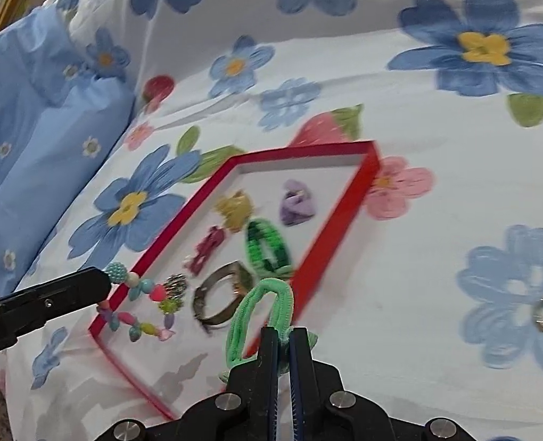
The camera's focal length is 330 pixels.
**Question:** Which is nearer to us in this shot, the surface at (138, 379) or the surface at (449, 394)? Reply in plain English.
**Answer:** The nearer one is the surface at (449, 394).

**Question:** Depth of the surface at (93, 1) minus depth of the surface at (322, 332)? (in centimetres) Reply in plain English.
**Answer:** I'd say 39.9 cm.

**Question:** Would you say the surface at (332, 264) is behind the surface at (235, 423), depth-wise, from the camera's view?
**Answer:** Yes

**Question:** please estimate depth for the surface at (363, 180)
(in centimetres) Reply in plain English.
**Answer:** About 28.1 cm from the camera.

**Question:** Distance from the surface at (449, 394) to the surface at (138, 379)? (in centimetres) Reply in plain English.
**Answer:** 24.6 cm or so.

